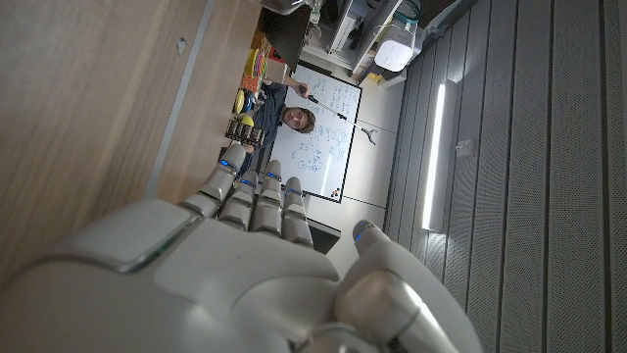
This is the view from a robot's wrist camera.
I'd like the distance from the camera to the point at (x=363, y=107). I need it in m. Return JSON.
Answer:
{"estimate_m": 2.526}
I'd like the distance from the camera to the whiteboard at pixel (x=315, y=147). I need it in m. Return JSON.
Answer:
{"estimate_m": 2.156}
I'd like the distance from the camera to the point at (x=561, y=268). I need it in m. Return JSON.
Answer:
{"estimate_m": 1.025}
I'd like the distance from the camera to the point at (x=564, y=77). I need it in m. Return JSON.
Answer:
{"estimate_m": 1.189}
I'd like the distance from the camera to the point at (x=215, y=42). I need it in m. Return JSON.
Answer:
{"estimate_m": 0.322}
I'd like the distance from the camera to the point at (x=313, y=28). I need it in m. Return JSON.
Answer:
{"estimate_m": 2.256}
